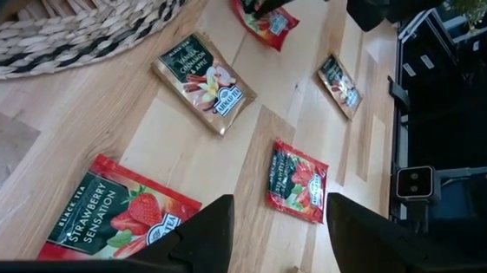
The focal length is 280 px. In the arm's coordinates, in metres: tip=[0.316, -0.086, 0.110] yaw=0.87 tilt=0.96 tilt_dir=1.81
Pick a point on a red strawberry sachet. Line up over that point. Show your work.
Red strawberry sachet: at (299, 172)
Where the gripper would land: (167, 233)
Offset right in the image ≈ 0.122 m
Offset up in the image ≈ 0.068 m
Image right, in the arm's axes = (cos(yaw), sin(yaw)) = (cos(0.87), sin(0.87)) = (0.645, 0.764)
Image up, in the arm's axes = (-sin(yaw), cos(yaw)) = (-0.764, 0.645)
Move = offset right × image right + offset up × image up = 0.122 × (0.645, 0.764) + 0.068 × (-0.764, 0.645) = (0.027, 0.137) m
Goal = tip + move = (0.316, -0.086) + (0.027, 0.137) = (0.343, 0.051) m
Length of the move = √(0.027² + 0.137²) = 0.140 m
Already lined up (within 0.02 m)? 0.140 ≥ 0.02, so no
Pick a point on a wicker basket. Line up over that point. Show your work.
Wicker basket: at (36, 46)
Where the gripper would land: (167, 233)
Offset right in the image ≈ -0.095 m
Offset up in the image ≈ 0.098 m
Image right, in the arm's axes = (cos(yaw), sin(yaw)) = (cos(0.87), sin(0.87)) = (0.645, 0.764)
Image up, in the arm's axes = (-sin(yaw), cos(yaw)) = (-0.764, 0.645)
Move = offset right × image right + offset up × image up = -0.095 × (0.645, 0.764) + 0.098 × (-0.764, 0.645) = (-0.136, -0.009) m
Goal = tip + move = (0.316, -0.086) + (-0.136, -0.009) = (0.180, -0.095) m
Length of the move = √((-0.136)² + (-0.009)²) = 0.136 m
Already lined up (within 0.02 m)? 0.136 ≥ 0.02, so no
